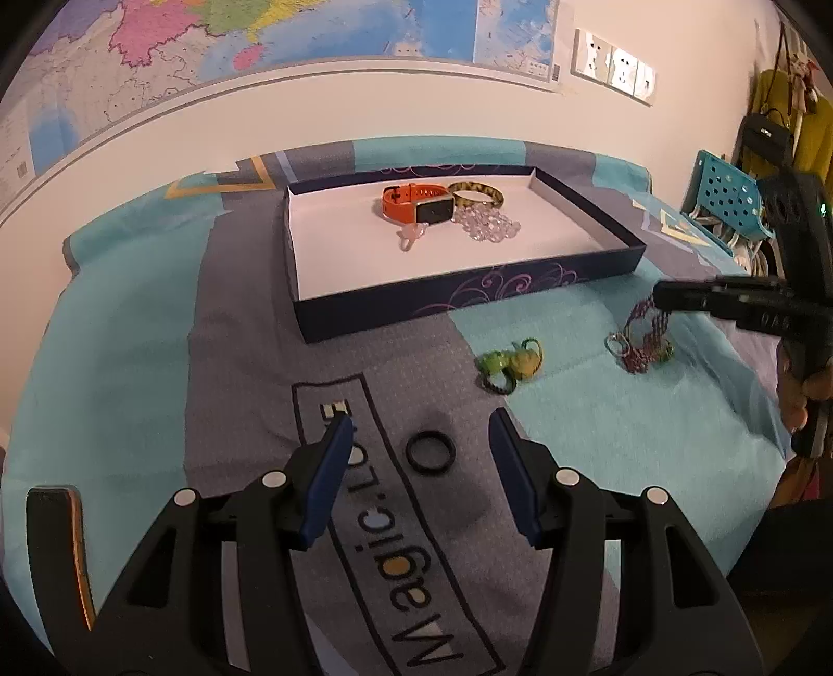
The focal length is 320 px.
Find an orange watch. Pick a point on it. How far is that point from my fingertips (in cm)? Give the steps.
Where the fingertips would meet: at (418, 418), depth ≈ 13.1 cm
Orange watch: at (415, 203), depth ≈ 24.8 cm
Forward = object depth − fingertip depth = 24.8 − 13.1 = 11.7 cm
Right of the fingertips ≈ -0.3 cm
Down from the fingertips ≈ -14.4 cm
Straight-line distance = √(forward² + right² + down²) = √(11.7² + (-0.3)² + (-14.4)²) = 18.6 cm
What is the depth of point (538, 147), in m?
0.411
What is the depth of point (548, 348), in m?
0.185
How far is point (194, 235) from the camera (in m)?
0.260
